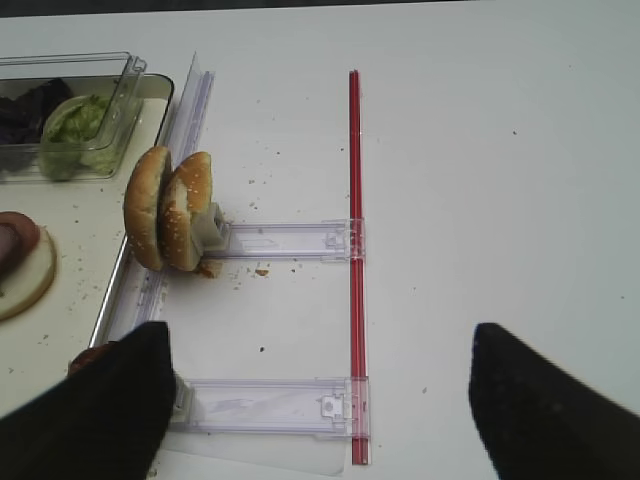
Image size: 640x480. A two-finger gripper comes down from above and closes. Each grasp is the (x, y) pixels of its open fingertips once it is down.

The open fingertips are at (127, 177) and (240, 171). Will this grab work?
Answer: Yes

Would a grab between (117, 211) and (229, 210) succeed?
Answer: Yes

